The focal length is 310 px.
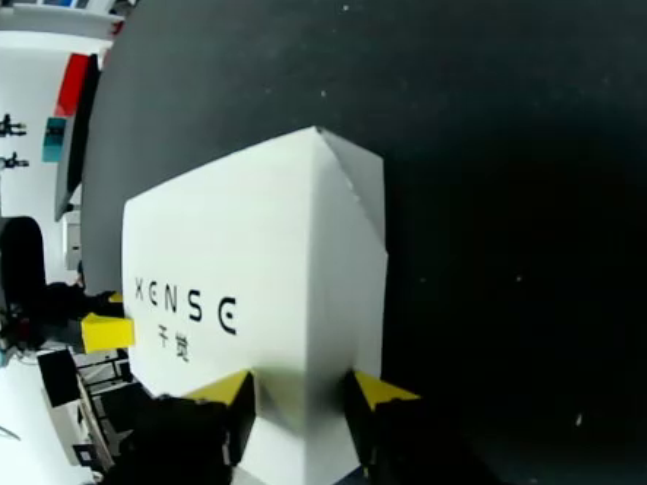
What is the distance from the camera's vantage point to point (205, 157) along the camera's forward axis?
20.6 centimetres

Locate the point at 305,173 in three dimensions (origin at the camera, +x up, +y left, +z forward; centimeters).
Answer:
(2.3, 0.6, 9.9)

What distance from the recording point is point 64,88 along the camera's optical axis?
0.850 m

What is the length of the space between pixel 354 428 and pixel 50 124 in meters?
2.375

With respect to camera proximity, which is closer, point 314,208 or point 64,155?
point 314,208

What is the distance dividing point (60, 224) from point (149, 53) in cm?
294.7

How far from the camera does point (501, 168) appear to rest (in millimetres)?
95

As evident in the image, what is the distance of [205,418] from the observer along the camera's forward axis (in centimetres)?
6.7

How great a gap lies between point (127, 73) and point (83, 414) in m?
2.388

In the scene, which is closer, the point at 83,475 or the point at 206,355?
the point at 206,355

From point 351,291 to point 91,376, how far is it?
3.017 meters

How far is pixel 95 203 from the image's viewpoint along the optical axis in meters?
0.464

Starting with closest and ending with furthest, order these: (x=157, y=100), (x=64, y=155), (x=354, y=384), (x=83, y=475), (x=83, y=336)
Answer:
1. (x=354, y=384)
2. (x=83, y=336)
3. (x=157, y=100)
4. (x=64, y=155)
5. (x=83, y=475)

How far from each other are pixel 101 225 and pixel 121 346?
0.355 m

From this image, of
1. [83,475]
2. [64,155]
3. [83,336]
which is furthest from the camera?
[83,475]

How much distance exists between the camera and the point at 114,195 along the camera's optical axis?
368 mm

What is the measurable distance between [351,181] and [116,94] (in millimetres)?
551

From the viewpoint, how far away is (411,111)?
0.115m

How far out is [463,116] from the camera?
102mm

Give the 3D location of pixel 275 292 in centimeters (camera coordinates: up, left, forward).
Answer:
(-1.7, 1.6, 9.9)

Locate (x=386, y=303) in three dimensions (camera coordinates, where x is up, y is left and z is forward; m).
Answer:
(-0.025, -0.026, 0.124)

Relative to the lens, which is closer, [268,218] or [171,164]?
[268,218]

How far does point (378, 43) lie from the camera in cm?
12.1
